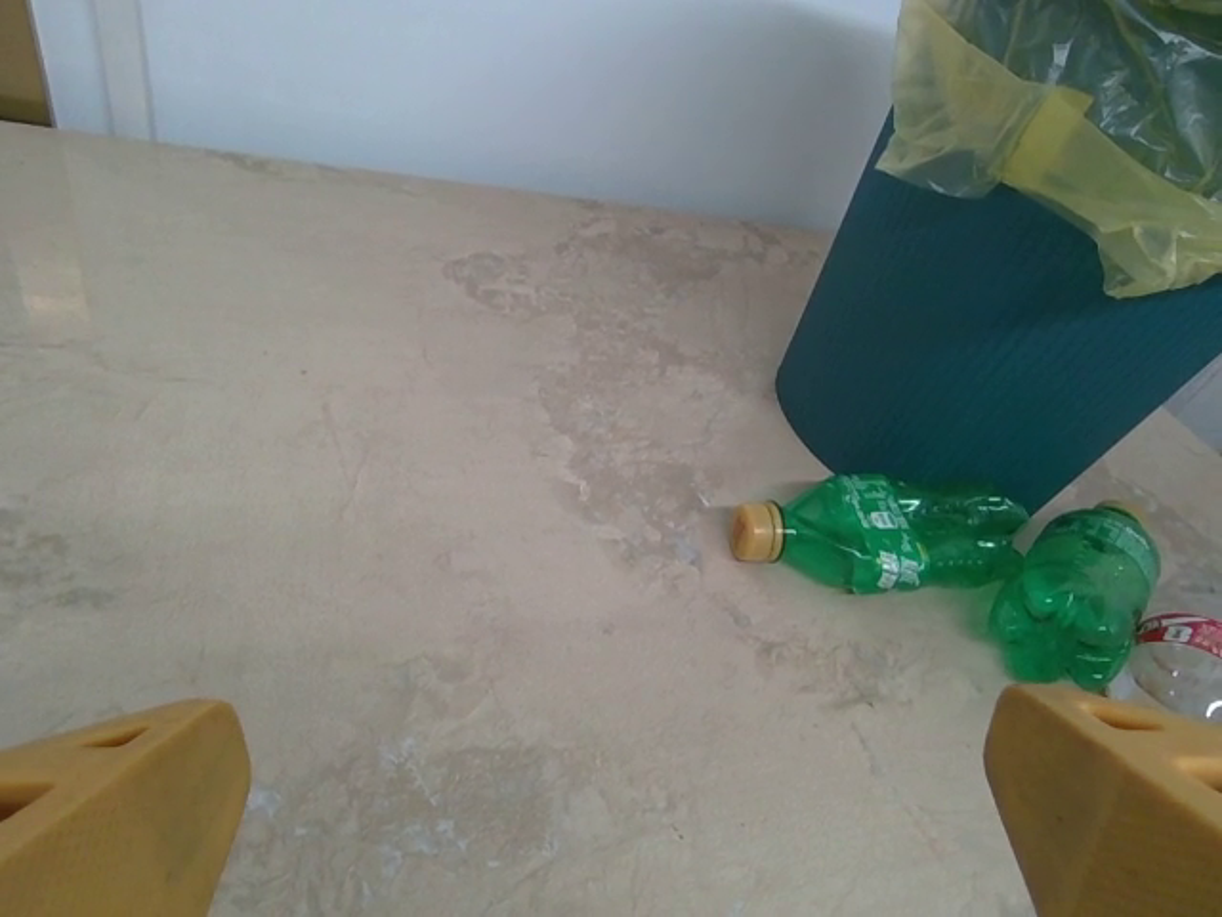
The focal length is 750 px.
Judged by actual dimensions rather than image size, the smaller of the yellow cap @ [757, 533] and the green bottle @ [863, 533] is the yellow cap.
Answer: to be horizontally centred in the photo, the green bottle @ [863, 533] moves left.
